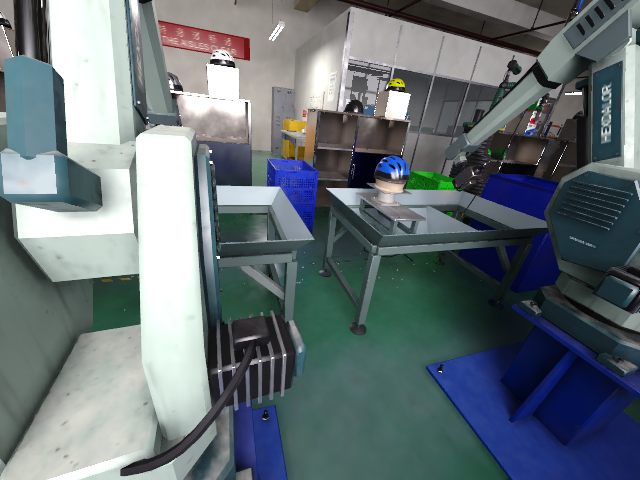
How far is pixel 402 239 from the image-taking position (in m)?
1.335

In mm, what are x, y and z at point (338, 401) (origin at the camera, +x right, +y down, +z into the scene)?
(88, 769, 1213)

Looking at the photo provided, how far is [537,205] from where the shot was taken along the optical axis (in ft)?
6.677

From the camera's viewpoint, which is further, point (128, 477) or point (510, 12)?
point (510, 12)

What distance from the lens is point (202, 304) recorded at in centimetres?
39.2

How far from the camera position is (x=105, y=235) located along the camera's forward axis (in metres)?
0.390

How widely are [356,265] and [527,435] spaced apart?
1499 millimetres

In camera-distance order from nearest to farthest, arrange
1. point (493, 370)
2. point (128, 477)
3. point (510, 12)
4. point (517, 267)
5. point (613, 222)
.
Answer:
point (128, 477) < point (613, 222) < point (493, 370) < point (517, 267) < point (510, 12)

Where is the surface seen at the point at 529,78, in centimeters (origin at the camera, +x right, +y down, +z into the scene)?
(104.1, -80.2, 126.6)

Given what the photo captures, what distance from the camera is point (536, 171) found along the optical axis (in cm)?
481.9

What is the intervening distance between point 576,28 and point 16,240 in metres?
1.893

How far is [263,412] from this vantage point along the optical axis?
111.5cm

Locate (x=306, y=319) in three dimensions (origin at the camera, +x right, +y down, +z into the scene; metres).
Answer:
(-0.089, 0.522, 1.675)

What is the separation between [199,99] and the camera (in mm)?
2864

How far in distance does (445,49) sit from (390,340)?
18.575 feet

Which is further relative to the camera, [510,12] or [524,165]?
[510,12]

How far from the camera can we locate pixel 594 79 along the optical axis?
40.85 inches

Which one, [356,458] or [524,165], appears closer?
[356,458]

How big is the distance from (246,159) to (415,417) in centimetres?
272.4

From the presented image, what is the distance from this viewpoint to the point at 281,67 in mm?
7363

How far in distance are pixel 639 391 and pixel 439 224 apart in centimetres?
134.6

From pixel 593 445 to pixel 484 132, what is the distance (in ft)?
5.329

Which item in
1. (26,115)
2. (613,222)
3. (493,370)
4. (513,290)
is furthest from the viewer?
(513,290)
